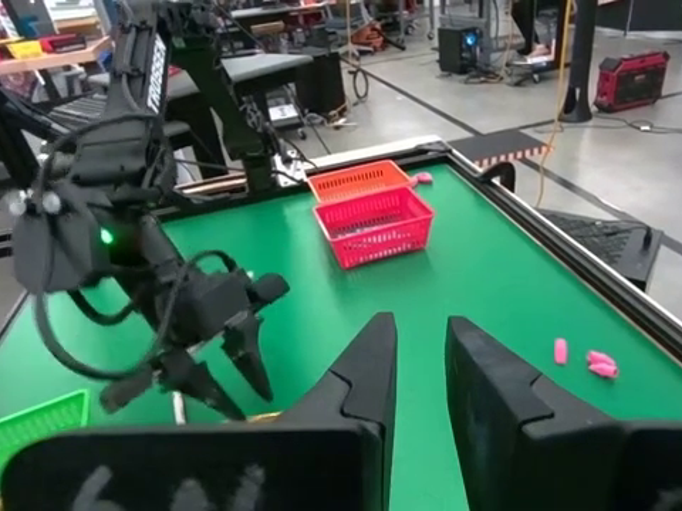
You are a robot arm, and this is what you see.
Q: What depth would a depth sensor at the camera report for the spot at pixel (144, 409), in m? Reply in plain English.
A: The spot at pixel (144, 409) is at a depth of 0.48 m.
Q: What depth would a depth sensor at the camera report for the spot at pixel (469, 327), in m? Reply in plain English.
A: The spot at pixel (469, 327) is at a depth of 0.09 m.
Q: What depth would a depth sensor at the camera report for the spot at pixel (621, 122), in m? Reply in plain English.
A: The spot at pixel (621, 122) is at a depth of 3.09 m.
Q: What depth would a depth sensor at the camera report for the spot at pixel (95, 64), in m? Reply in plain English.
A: The spot at pixel (95, 64) is at a depth of 2.34 m.
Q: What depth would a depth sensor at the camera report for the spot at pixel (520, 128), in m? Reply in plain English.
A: The spot at pixel (520, 128) is at a depth of 3.12 m.
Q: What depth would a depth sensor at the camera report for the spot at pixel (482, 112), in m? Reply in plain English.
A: The spot at pixel (482, 112) is at a depth of 3.49 m.
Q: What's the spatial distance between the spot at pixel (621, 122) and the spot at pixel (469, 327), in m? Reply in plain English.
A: Going straight from the spot at pixel (621, 122) to the spot at pixel (469, 327) covers 3.70 m.
